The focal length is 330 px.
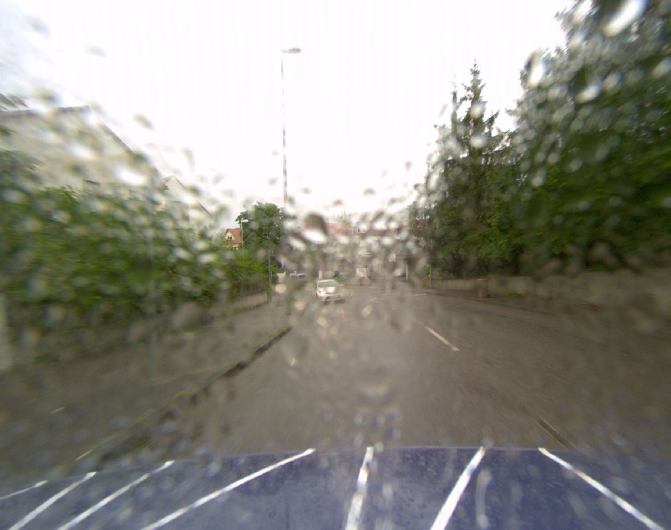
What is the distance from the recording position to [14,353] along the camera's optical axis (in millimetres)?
5775

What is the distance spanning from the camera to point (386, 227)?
5799 cm

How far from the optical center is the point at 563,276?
39.5ft

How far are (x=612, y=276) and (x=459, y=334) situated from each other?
567 cm

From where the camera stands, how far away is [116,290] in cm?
800

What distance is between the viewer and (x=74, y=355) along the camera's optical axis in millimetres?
6861

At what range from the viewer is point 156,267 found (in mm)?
8869

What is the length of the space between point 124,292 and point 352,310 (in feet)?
33.4

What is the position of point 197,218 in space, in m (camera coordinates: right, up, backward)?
(-14.95, 5.09, -39.16)

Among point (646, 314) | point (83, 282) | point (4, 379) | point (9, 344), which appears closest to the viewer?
point (4, 379)

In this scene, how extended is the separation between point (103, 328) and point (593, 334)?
10983 mm

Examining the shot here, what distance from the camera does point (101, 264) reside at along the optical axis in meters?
8.48

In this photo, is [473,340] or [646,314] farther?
[646,314]

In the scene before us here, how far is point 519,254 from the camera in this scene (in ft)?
42.5

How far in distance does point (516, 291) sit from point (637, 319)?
7.11 m

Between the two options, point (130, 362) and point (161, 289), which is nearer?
point (130, 362)

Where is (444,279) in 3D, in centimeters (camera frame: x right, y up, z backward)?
(835, -114, -2455)

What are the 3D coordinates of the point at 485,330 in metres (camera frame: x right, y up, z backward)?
(4.07, -1.76, -8.55)

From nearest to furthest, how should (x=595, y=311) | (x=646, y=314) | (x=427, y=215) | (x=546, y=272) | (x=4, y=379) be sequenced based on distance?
(x=4, y=379) < (x=646, y=314) < (x=595, y=311) < (x=546, y=272) < (x=427, y=215)

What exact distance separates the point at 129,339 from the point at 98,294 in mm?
1345

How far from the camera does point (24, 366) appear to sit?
5914 millimetres

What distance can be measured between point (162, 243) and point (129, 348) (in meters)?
3.08

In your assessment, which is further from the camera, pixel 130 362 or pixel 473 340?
pixel 473 340
